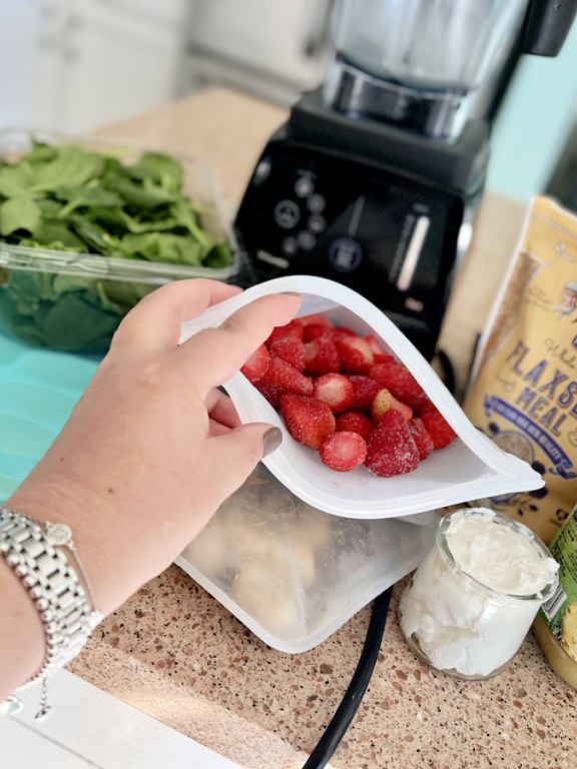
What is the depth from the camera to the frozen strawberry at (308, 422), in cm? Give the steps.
Opposite edges: (310, 396), (310, 449)
True size parallel to the image plane ≈ 4.2 cm
Apparent size = 449 − 396 = 53 px
Focal length ≈ 730 px
Depth = focal length × true size / apparent size = 730 × 4.2 / 53 = 57.8 cm
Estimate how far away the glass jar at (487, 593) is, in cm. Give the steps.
Opposite edges: (517, 522), (439, 672)
True size parallel to the image plane ≈ 12.2 cm
Apparent size = √((517 − 439)² + (672 − 522)²) = 169 px
Depth = focal length × true size / apparent size = 730 × 12.2 / 169 = 52.7 cm
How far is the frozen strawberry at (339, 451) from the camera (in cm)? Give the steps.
Opposite edges: (318, 451), (366, 451)
True size parallel to the image plane ≈ 3.7 cm
Apparent size = 366 − 318 = 48 px
Depth = focal length × true size / apparent size = 730 × 3.7 / 48 = 56.3 cm
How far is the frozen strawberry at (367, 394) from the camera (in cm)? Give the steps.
Opposite edges: (365, 376), (365, 413)
True size parallel to the image plane ≈ 3.2 cm
Apparent size = 413 − 376 = 37 px
Depth = focal length × true size / apparent size = 730 × 3.2 / 37 = 63.1 cm
